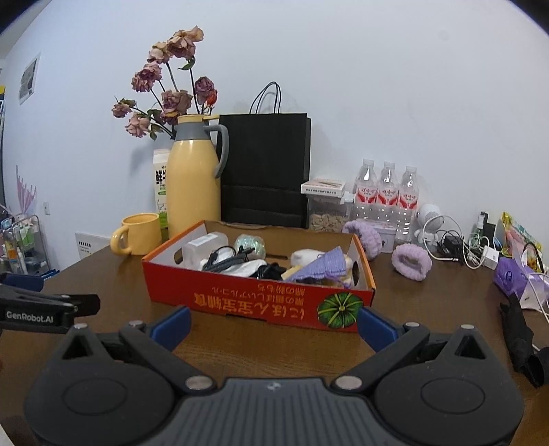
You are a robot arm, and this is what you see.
Query: Verify: pixel x=352, y=72 has smaller depth from the camera than pixel x=148, y=281.
A) Yes B) No
Result: B
Query: camera to pixel x=324, y=330 distance pls
A) 21.7 cm B) 49.8 cm C) 75.5 cm D) 32.9 cm
Result: D
Query: What depth would a depth sensor at the camera report for pixel x=399, y=227?
A) 43.5 cm B) 101.3 cm C) 66.4 cm
Result: C
Query: Which is farther from the spot the photo was taken from, pixel x=153, y=144 or pixel x=182, y=173?
A) pixel x=182, y=173 B) pixel x=153, y=144
Result: B
Query: How much is the distance from pixel x=148, y=281 to pixel x=153, y=144?
A) 68.8 cm B) 16.9 cm C) 27.0 cm D) 43.1 cm
Result: A
Query: How far is pixel x=222, y=122 from pixel x=399, y=227?
A) 39.8 cm B) 58.0 cm C) 27.2 cm
Result: B
Query: At what distance from the camera does pixel x=222, y=122 appear?
A) 63.9 cm B) 37.3 cm
Result: A
